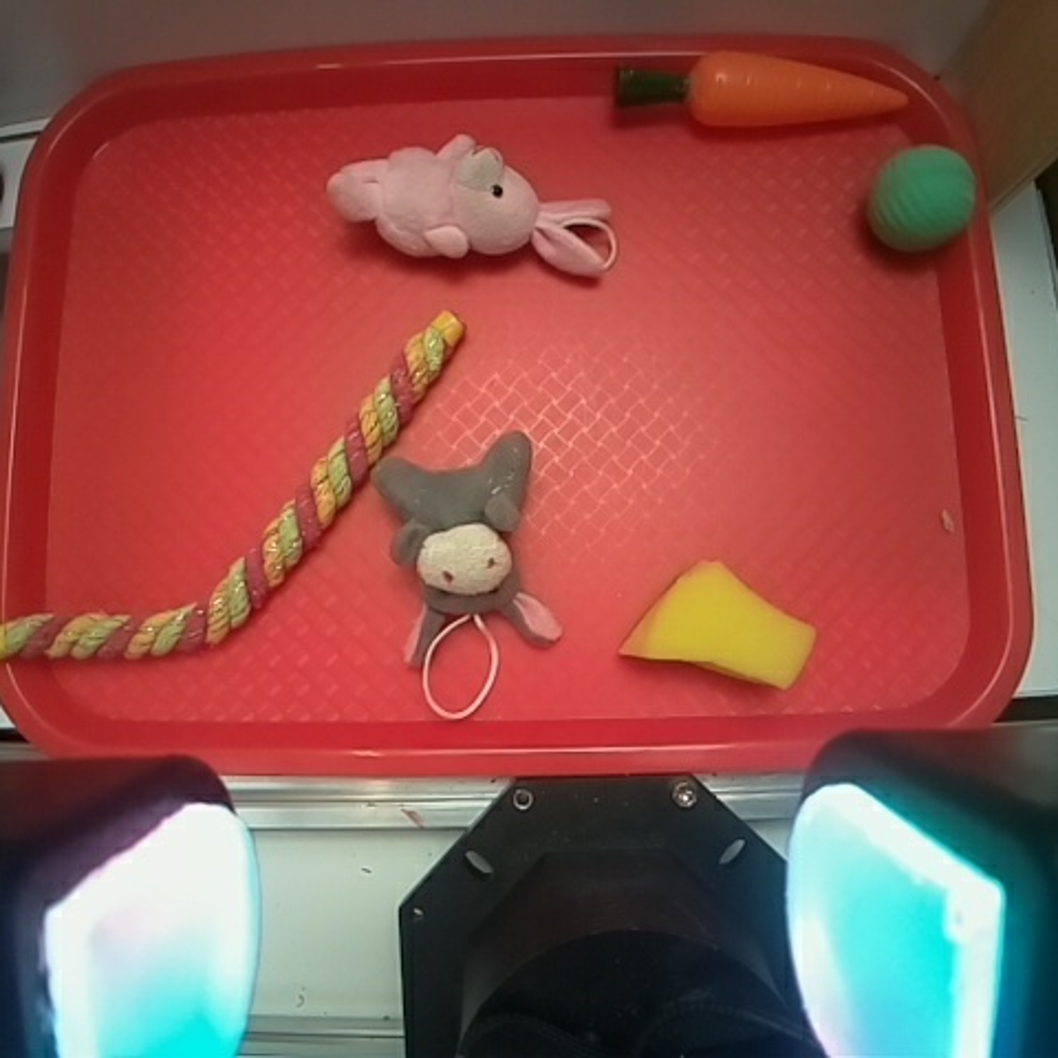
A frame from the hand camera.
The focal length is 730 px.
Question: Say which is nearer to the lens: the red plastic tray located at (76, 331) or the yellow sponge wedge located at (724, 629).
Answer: the yellow sponge wedge

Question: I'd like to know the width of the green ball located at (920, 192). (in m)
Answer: about 0.042 m

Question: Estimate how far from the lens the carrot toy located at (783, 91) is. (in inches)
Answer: about 11.9 in

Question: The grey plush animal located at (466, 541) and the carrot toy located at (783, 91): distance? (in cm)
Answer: about 23.8 cm

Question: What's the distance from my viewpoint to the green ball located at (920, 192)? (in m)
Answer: about 0.286 m

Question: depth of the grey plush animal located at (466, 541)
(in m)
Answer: about 0.269 m

